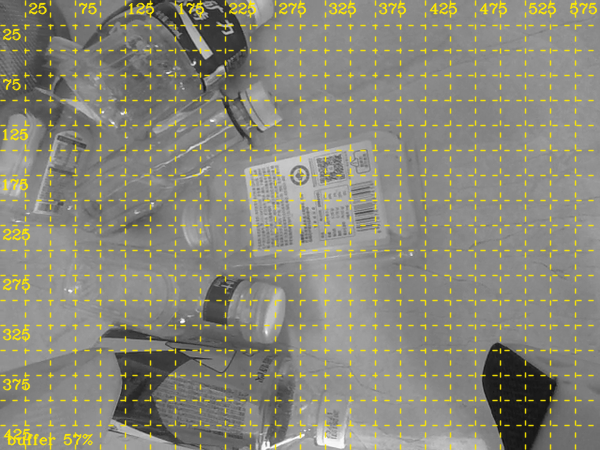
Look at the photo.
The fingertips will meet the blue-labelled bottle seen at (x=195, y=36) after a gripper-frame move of 7.1cm to the left, 7.9cm up and 21.2cm forward.
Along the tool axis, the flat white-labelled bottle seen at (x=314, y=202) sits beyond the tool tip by 14.5cm.
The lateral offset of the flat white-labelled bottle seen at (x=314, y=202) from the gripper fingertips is 1.0cm to the right.
